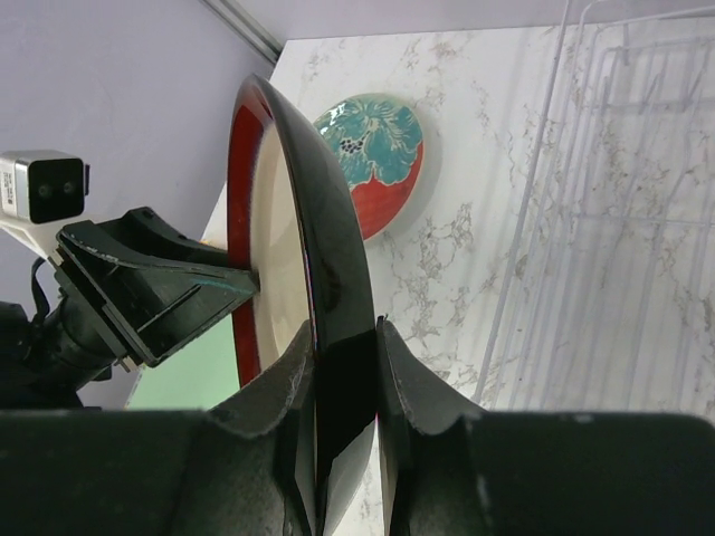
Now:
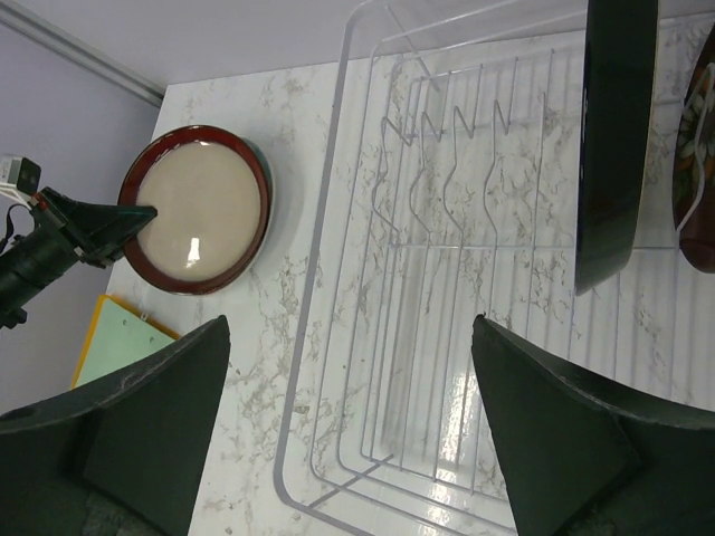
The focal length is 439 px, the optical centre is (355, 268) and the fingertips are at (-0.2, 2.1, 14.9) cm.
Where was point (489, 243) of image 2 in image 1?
[686, 223]
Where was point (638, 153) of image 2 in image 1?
out of view
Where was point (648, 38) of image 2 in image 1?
out of view
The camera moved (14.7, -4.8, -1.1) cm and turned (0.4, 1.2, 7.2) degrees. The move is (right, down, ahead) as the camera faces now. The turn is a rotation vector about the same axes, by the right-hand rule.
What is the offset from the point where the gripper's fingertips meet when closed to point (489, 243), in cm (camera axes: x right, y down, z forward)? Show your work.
Same point in image 1: (686, 223)
Lens distortion: small
Corrected for the turn = (686, 223) rotated by (-0.4, -1.2, -7.2) degrees = (664, 187)
Shift in x = 664 - 489 = 175 px
Pixels from centre = 664 - 355 = 309 px
Depth = (focal length * move right - pixels from centre * move ahead) / shift = (439 * 14.7 - 309 * (-1.1)) / 175 = (6453.3 - (-339.9)) / 175 = 6793.2 / 175 = 38.8 cm
Right of the camera = (x - centre x) * depth / focal length = (489 - 355) * 38.8 / 439 = 11.8 cm
Down from the camera = (y - centre y) * depth / focal length = (243 - 268) * 38.8 / 439 = -2.2 cm
From the fingertips = (right, down, depth) - fingertips = (11.8, -2.2, 38.8) - (-0.2, 2.1, 14.9) = (12.0, -4.3, 23.9) cm
If I closed now, would that point be between the fingertips? no
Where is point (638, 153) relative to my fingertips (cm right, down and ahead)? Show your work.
Same point in image 1: out of view, so can't triangulate
Depth by eye ~ 17.5 cm
Right of the camera ~ 11.4 cm
Down from the camera ~ -4.7 cm
From the fingertips = (right, down, depth) - fingertips = (11.4, -4.7, 17.5) - (-0.2, 2.1, 14.9) = (11.6, -6.8, 2.6) cm
If I closed now, would that point be between the fingertips? no
